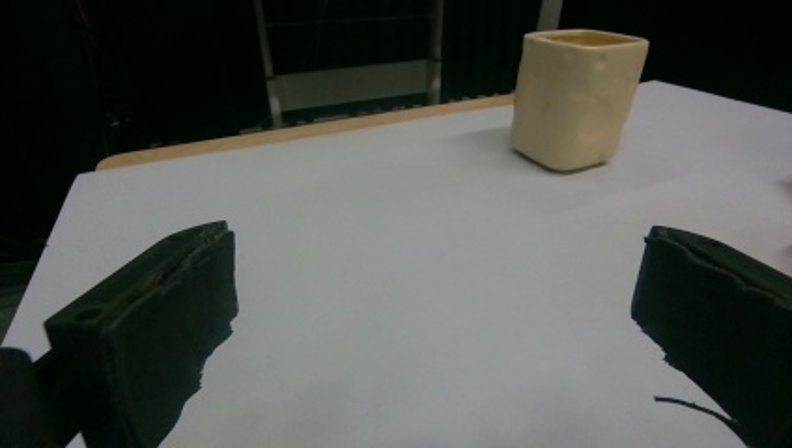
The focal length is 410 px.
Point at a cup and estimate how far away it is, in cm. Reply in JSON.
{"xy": [581, 64], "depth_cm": 32.0}
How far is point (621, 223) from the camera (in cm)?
30.8
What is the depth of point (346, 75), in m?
1.76
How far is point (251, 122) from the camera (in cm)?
169.8
